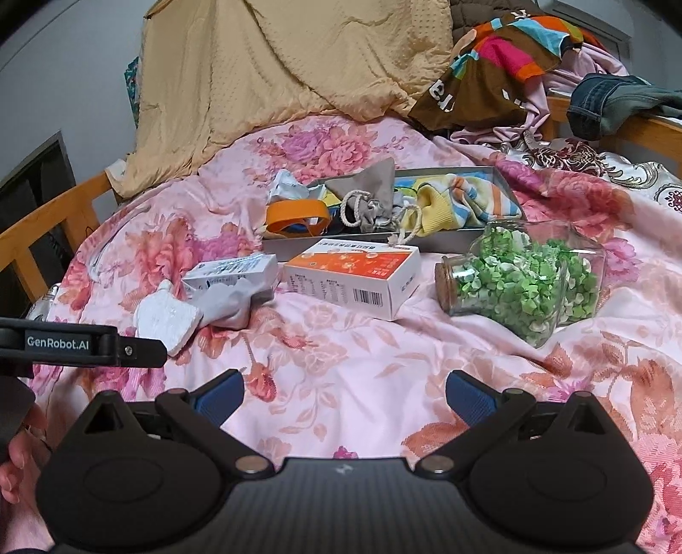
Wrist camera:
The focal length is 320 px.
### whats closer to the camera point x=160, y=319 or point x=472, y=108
point x=160, y=319

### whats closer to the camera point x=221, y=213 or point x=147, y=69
point x=221, y=213

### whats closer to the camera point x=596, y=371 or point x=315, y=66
point x=596, y=371

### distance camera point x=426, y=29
Approximately 65.8 cm.

